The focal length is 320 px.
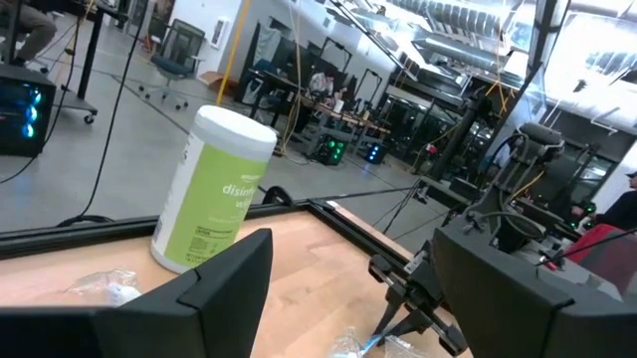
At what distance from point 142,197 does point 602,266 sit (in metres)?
3.01

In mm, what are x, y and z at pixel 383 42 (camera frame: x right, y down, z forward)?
(1031, -2307, 5292)

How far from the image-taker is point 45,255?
1.192ft

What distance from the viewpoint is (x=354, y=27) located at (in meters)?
5.27

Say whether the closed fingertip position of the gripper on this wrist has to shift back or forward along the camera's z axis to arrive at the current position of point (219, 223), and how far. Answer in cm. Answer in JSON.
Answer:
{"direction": "forward", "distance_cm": 30.2}

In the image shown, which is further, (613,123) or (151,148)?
(613,123)

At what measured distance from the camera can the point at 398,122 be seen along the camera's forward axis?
5.45 metres

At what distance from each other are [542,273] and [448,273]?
2.8cm

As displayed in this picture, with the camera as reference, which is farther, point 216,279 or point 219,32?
point 219,32

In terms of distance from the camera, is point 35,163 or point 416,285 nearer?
point 416,285

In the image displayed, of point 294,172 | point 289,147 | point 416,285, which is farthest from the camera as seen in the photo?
point 289,147

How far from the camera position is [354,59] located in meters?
5.35

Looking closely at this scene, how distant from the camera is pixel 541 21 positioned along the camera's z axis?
8.443ft

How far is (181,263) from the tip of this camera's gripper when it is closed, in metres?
0.38

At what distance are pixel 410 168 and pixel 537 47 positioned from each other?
273.1cm

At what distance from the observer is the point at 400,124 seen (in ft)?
17.84

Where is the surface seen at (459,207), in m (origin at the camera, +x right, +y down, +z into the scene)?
(0.540, 0.098, 1.258)

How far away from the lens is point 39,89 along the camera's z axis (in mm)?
1892

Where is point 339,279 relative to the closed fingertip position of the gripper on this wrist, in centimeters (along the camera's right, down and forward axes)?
(2.4, 16.1, 48.3)

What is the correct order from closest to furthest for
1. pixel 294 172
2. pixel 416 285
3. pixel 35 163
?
pixel 416 285
pixel 35 163
pixel 294 172

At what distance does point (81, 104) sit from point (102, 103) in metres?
0.55

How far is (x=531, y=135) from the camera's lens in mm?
581

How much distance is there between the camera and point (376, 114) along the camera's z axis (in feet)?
17.84

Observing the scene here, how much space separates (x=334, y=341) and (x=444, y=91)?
5422mm

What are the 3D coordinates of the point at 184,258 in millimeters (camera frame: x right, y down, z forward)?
(-177, 99, 417)

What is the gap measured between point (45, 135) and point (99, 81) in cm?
226.1

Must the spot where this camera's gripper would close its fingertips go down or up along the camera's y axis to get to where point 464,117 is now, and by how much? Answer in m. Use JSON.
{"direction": "up", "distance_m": 0.278}
